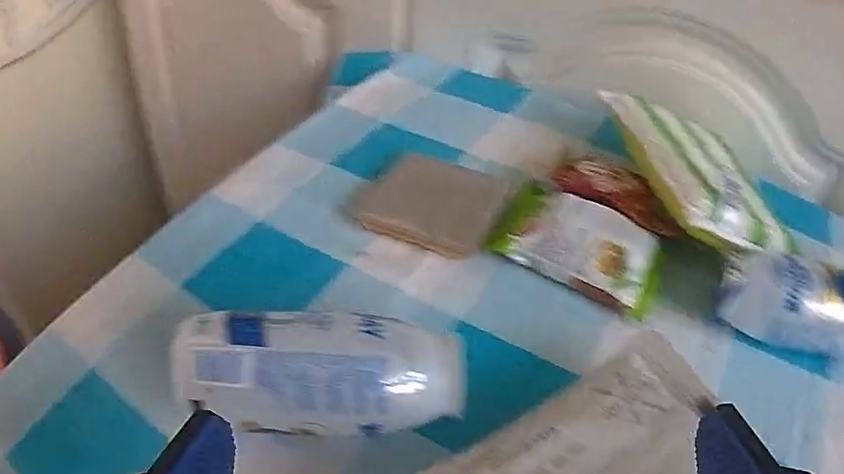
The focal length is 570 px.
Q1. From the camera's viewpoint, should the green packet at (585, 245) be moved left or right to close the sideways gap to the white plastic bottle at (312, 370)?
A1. left

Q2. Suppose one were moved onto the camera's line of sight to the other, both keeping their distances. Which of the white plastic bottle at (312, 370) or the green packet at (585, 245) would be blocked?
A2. the green packet

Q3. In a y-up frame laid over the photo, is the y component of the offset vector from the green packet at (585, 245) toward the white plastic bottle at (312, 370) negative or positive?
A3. negative

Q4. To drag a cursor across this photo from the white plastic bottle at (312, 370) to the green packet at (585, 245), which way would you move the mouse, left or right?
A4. right

